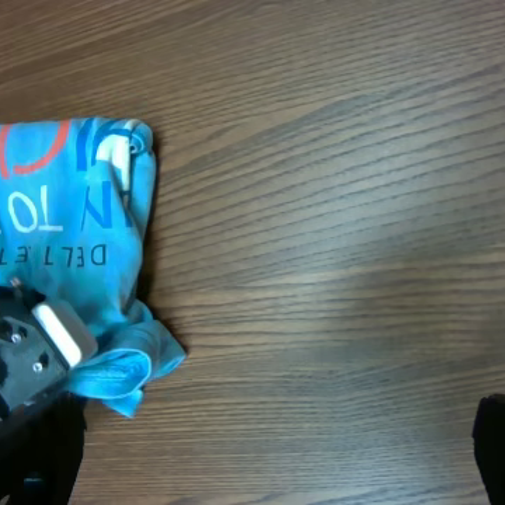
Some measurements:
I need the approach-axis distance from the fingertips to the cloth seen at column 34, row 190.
around 0.252 meters

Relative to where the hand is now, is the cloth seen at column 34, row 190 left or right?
left

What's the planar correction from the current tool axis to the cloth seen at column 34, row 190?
0.183 meters left, 0.028 meters down

